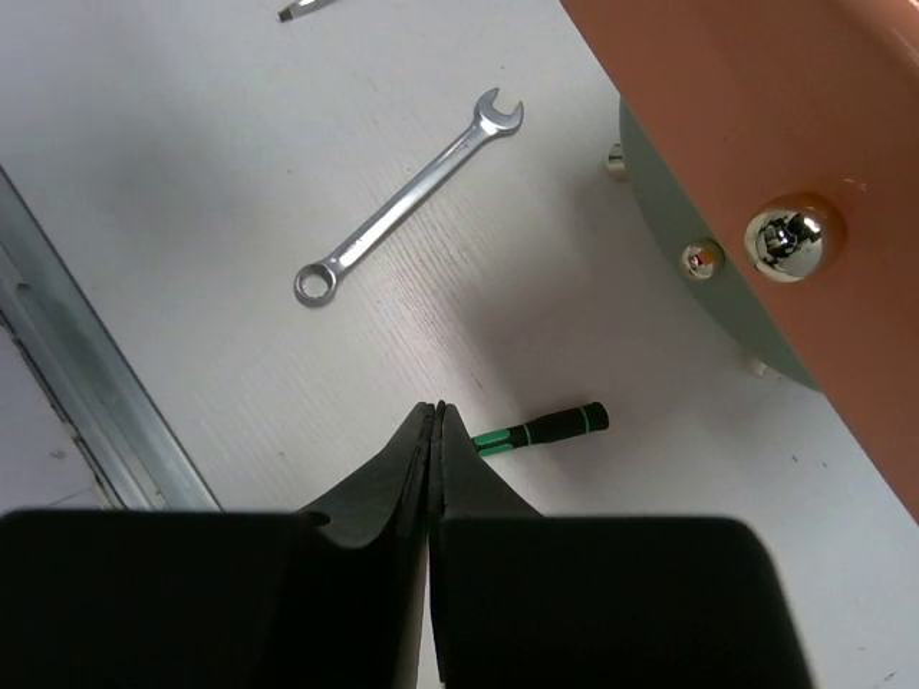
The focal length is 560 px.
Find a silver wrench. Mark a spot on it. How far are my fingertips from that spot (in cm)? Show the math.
Where the fingertips would meet: at (436, 415), depth ~ 14.9 cm
Silver wrench: at (490, 125), depth ~ 35.8 cm
Ahead = object depth - fingertip depth = 35.8 - 14.9 = 20.9 cm
Right of the fingertips ~ 2.6 cm
Down from the fingertips ~ -16.2 cm
Total distance = sqrt(ahead**2 + right**2 + down**2) = sqrt(20.9**2 + 2.6**2 + (-16.2)**2) = 26.6 cm
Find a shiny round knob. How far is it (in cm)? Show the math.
Pixel: (793, 237)
Opposite edges: (770, 204), (818, 268)
Apparent span = sqrt((818 - 770)**2 + (268 - 204)**2) = 80 px
Real span ~ 2.0 cm
Distance = focal length * real span / apparent span = 560 * 2.0 / 80 = 14.0 cm
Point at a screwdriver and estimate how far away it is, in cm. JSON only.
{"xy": [585, 419], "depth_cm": 32.8}
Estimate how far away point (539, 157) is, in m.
0.363
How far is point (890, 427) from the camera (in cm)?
16.3
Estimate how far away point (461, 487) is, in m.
0.090
